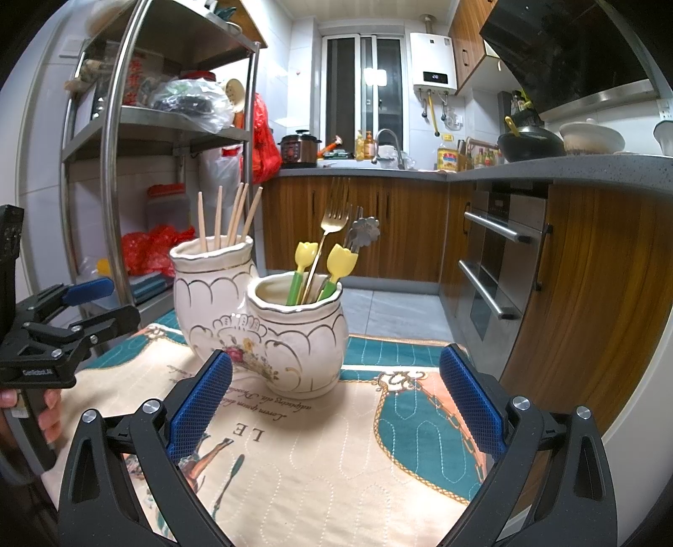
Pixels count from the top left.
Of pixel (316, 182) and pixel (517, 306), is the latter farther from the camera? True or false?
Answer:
False.
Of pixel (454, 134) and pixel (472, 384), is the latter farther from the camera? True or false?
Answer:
False.
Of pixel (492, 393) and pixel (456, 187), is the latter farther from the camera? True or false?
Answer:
True.
